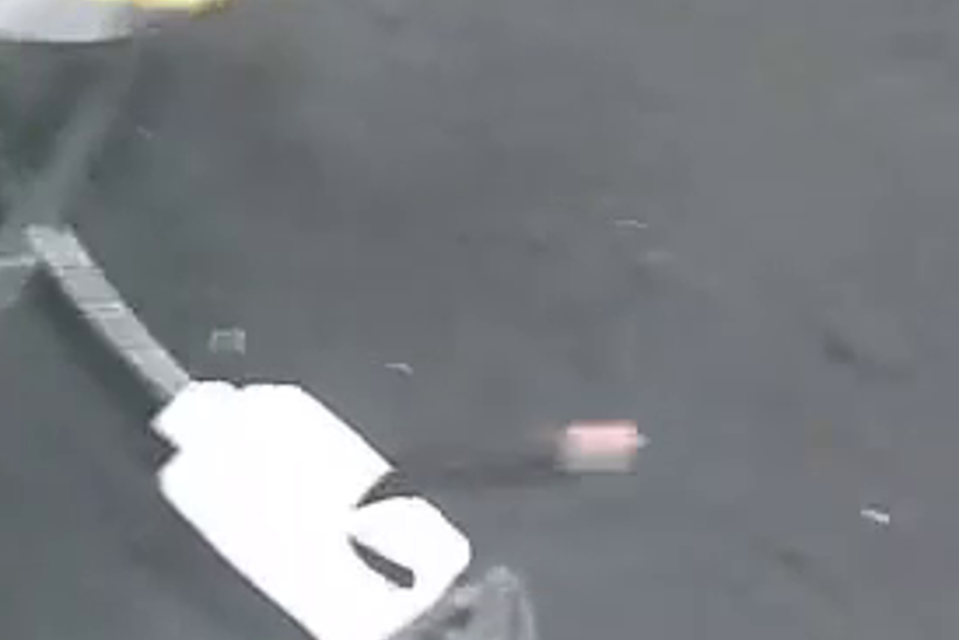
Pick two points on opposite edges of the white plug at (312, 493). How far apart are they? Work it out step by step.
Actual span: about 3.4 cm
Edge pixels: (237, 569), (363, 443)
Span in pixels = sqrt((363 - 237)^2 + (569 - 443)^2) = 178 px
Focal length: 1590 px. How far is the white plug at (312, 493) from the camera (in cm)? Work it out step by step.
Depth = focal length * actual span / span in pixels = 1590 * 3.4 / 178 = 30.4 cm
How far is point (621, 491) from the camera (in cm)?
33.1
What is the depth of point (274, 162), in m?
0.306
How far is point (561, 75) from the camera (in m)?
0.327
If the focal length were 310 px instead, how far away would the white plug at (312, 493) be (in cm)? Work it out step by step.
Depth = focal length * actual span / span in pixels = 310 * 3.4 / 178 = 5.9 cm
